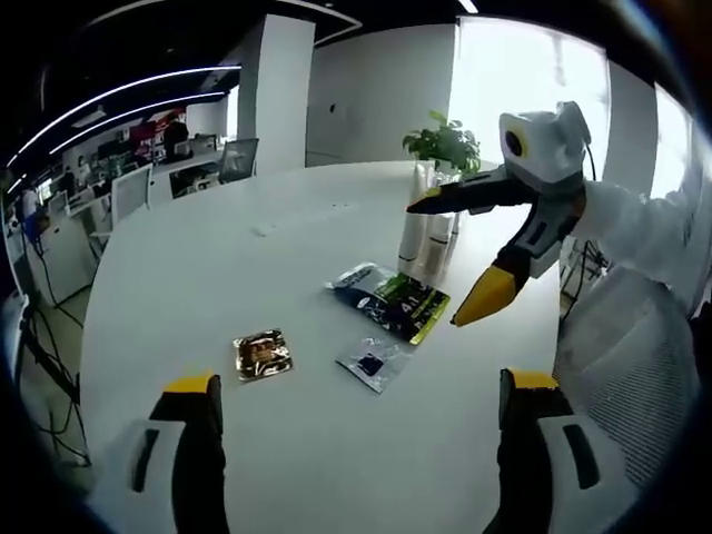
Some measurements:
shallower of the surface at <389, 387> and the surface at <280, 258> ... The surface at <389, 387>.
camera-to-surface at <300, 233> distance ... 48.8cm.
depth gap the surface at <314, 148> vs the surface at <238, 330> ... 307.9cm.
distance from the surface at <300, 233> to the surface at <389, 387> ... 36.9cm.
